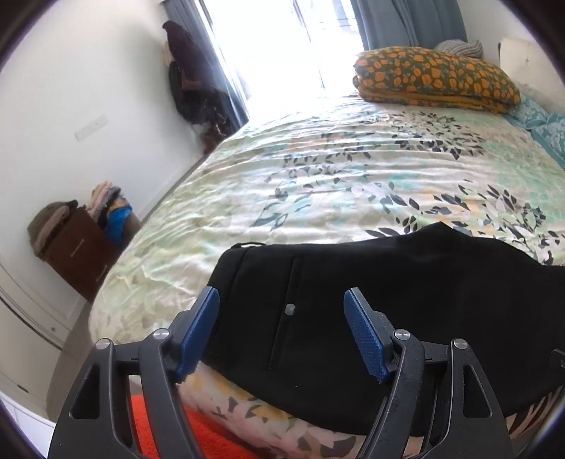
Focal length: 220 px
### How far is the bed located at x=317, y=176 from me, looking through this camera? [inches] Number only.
17.8

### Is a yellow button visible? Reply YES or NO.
NO

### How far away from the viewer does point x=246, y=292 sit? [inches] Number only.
8.8

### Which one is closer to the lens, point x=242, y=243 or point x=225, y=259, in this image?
point x=225, y=259

